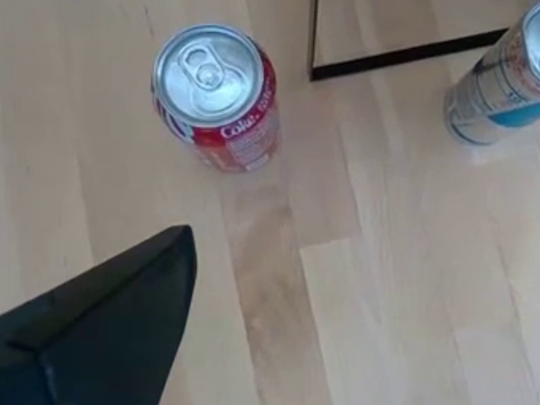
The TCP reaches the silver lid @ (210, 69) after a tool-frame translation of 74 mm to the left, 13 mm up and 165 mm forward.
